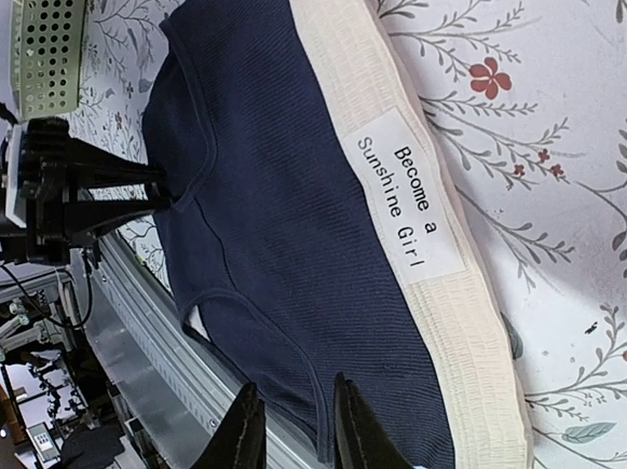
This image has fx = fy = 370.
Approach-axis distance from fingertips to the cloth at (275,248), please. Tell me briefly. Close to 10.5 cm.
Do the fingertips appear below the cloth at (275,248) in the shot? Yes.
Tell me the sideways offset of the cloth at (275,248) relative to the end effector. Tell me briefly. About 1.0 cm left, I think.
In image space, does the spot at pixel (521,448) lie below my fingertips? Yes.
